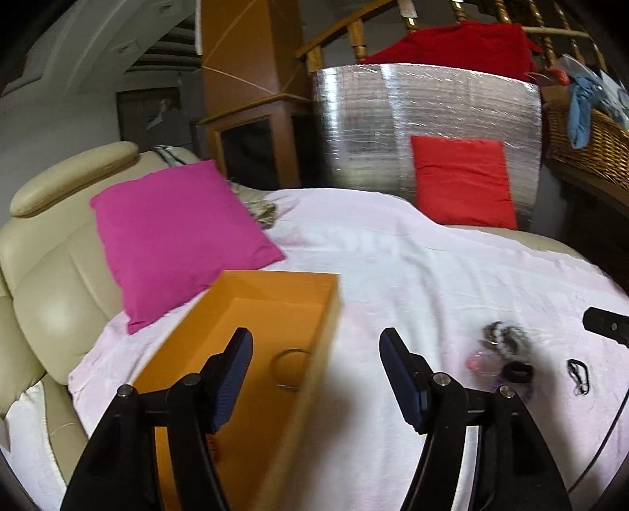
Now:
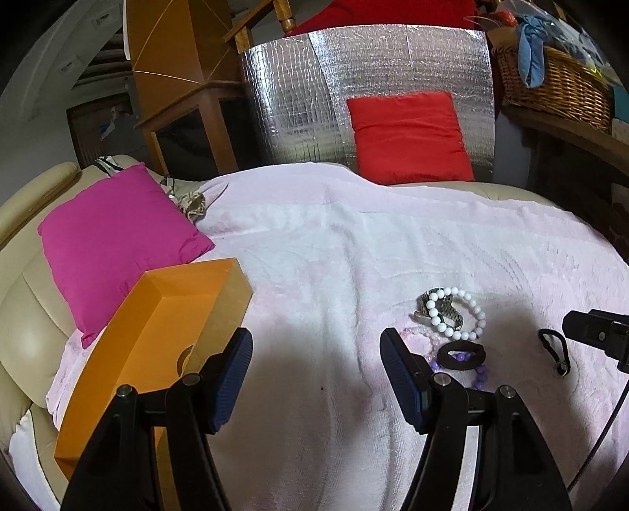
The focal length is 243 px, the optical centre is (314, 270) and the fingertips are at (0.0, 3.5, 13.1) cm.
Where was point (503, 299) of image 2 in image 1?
[544, 334]
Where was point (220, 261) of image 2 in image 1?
[321, 275]
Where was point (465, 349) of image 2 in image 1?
[521, 369]
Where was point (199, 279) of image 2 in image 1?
[293, 288]
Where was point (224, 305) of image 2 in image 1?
[331, 316]
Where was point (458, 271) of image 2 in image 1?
[511, 309]
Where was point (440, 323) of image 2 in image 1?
[502, 348]
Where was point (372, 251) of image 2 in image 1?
[444, 285]
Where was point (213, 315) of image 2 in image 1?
[322, 324]
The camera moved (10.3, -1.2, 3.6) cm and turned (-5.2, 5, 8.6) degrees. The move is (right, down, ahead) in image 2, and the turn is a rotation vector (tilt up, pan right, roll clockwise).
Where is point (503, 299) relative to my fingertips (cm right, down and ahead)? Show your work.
Match in image 1: (544, 334)
Lens distortion: too large to triangulate
Depth ≈ 22.6 cm
Right of the camera ≈ 22.9 cm
Down from the camera ≈ 3.5 cm
From the fingertips = (right, down, depth) − fingertips = (22.9, 3.5, 22.6) − (0.0, 3.5, 13.1) = (22.9, 0.0, 9.5) cm
Would closing now pinch that exact spot? no
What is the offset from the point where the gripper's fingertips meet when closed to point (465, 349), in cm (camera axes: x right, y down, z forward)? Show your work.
Match in image 1: (521, 369)
Lens distortion: too large to triangulate
Depth ≈ 19.2 cm
Right of the camera ≈ 14.6 cm
Down from the camera ≈ 7.7 cm
From the fingertips = (right, down, depth) − fingertips = (14.6, 7.7, 19.2) − (0.0, 3.5, 13.1) = (14.6, 4.2, 6.1) cm
Would closing now pinch that exact spot? no
